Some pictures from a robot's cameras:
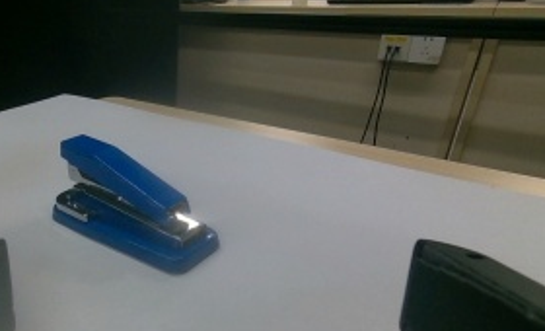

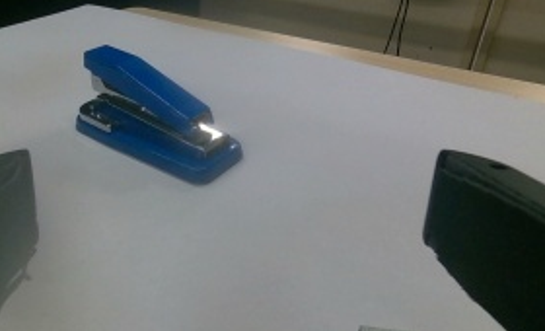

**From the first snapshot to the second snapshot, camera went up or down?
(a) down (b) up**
a

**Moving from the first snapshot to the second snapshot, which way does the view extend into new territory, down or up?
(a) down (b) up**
a

